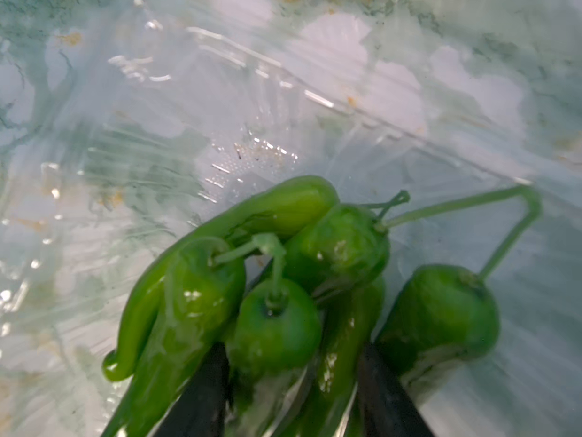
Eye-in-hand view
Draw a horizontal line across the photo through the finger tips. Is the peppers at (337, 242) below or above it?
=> Above.
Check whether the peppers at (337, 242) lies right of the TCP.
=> Yes.
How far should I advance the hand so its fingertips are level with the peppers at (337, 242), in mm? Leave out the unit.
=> 14
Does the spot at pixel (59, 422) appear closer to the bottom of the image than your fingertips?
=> Yes.
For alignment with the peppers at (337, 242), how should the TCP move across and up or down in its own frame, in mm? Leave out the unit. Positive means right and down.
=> [16, -30]
